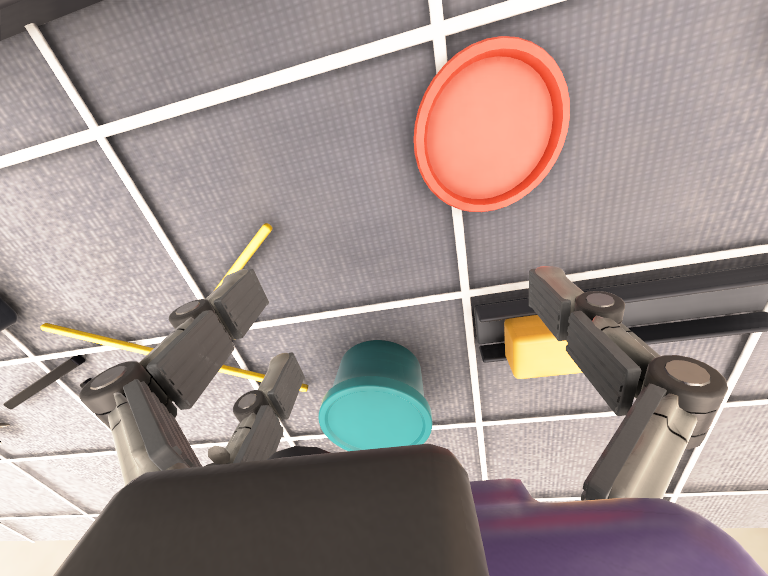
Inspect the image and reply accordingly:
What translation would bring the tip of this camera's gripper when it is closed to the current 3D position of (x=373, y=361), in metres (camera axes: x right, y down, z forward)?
(-0.015, 0.045, 0.070)

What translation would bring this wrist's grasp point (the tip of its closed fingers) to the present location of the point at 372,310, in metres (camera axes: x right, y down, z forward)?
(-0.016, 0.007, 0.073)

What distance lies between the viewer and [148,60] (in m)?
0.160

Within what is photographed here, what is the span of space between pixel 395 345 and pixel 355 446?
0.086 metres

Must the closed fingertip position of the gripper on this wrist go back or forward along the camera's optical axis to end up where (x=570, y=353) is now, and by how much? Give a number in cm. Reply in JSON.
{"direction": "back", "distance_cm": 4.1}

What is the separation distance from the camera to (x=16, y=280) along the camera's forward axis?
24.2 cm

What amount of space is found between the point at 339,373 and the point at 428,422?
2.98 inches

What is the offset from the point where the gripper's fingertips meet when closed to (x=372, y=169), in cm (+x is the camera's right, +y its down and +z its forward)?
(-1.4, -8.2, 2.7)

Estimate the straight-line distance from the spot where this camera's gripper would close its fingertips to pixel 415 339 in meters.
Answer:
0.099

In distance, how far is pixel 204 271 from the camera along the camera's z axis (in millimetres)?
226

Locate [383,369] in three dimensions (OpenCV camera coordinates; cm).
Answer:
(0.0, 5.9, 21.7)

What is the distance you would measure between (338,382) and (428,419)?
7.0cm

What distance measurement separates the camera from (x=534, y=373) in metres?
0.193

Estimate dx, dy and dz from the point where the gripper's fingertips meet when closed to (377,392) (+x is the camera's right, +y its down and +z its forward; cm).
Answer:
(-1.2, 6.1, 4.9)

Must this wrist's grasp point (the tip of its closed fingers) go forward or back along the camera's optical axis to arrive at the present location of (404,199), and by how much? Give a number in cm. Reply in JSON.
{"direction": "forward", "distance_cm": 3.5}

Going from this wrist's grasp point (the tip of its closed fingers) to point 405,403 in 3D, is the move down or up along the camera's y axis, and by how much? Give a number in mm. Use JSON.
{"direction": "down", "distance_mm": 70}

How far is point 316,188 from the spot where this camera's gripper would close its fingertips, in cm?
9.6

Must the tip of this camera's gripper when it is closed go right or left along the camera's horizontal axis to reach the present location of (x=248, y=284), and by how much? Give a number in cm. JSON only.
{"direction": "left", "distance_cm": 7.0}

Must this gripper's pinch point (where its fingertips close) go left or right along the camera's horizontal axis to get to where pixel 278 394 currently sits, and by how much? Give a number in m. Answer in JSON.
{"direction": "left", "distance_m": 0.060}

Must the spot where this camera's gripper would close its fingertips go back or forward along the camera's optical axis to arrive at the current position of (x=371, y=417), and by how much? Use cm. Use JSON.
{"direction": "forward", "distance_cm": 6.4}
